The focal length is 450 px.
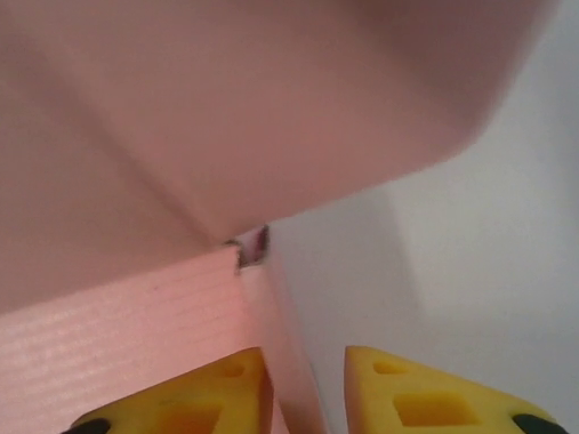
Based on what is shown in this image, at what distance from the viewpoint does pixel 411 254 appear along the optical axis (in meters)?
0.104

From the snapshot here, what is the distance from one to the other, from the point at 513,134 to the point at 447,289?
39 millimetres

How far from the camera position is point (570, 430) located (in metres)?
0.111

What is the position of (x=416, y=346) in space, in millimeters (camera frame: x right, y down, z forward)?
(30, 31, 107)

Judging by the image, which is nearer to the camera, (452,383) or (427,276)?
(452,383)

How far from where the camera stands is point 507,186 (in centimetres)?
10.2

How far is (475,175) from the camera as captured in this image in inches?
3.98

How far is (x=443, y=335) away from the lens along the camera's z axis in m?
0.107

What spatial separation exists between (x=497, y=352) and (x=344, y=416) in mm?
40

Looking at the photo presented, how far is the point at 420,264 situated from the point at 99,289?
7.5 cm

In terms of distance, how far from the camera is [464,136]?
4.18 inches

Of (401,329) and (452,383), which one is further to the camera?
(401,329)

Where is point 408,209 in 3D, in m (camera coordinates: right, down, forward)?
(0.027, -0.002, 0.102)

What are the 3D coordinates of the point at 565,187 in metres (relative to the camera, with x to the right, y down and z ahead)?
(0.065, -0.007, 0.102)

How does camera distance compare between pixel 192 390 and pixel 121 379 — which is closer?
pixel 192 390

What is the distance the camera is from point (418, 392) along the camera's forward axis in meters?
0.072

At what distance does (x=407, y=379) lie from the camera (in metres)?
0.075

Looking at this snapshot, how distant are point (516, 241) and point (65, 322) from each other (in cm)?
10.8

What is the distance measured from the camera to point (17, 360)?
107 millimetres

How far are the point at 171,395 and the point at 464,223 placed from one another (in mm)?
72

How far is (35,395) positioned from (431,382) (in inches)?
3.58
